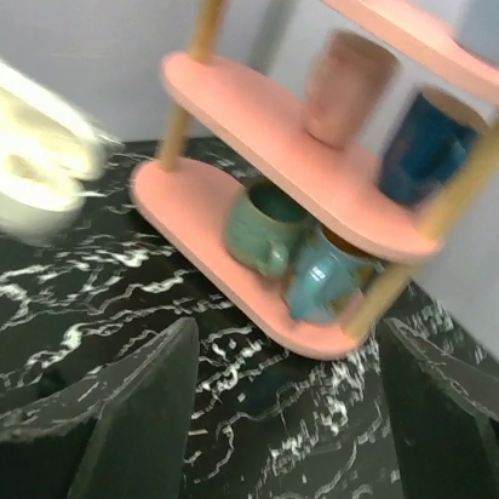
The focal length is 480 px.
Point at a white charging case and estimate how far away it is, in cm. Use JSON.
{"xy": [1, 137], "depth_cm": 15.4}
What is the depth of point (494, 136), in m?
0.419
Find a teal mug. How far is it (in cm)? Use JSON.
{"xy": [268, 224], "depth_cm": 54.9}
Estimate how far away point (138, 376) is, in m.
0.098
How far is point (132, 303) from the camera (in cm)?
53.1
